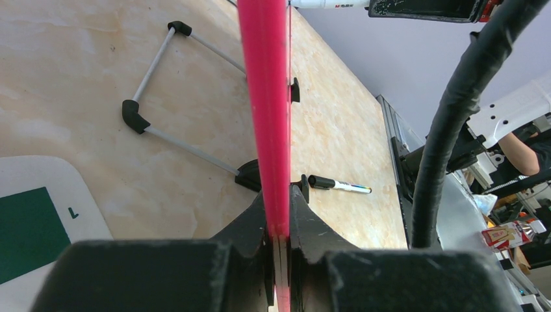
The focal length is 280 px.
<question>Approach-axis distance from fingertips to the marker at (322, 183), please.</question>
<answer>Roughly 10.6 centimeters.</answer>
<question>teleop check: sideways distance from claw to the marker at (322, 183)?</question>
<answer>Right 4.9 centimeters.</answer>
